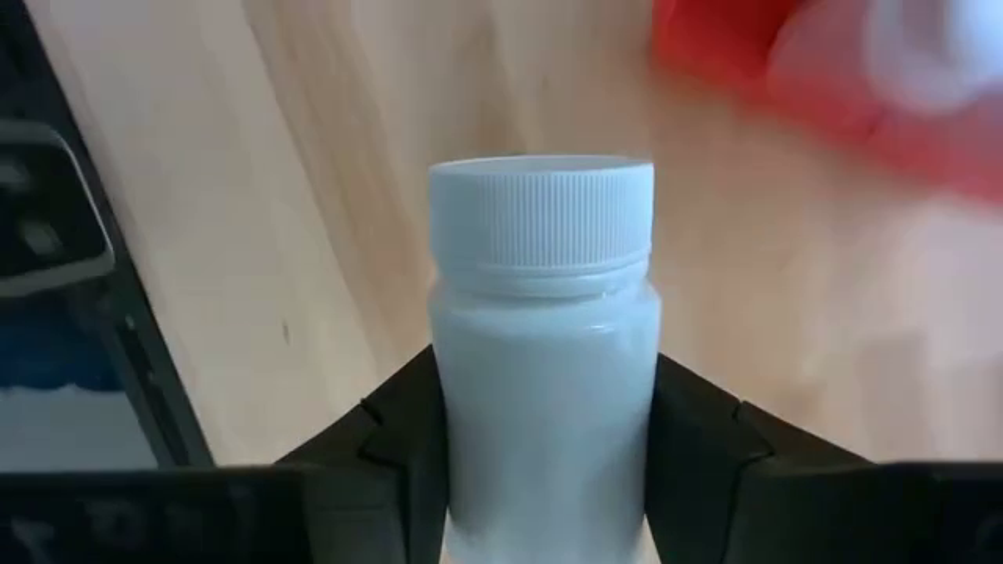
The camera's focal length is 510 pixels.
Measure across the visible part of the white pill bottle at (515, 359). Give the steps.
Physical size: about 3.4 cm
Edges: (438, 359), (655, 359)
Size in pixels = 655 - 438 = 217 px
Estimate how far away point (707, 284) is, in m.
0.183
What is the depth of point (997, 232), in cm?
18.4
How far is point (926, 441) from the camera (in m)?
0.200
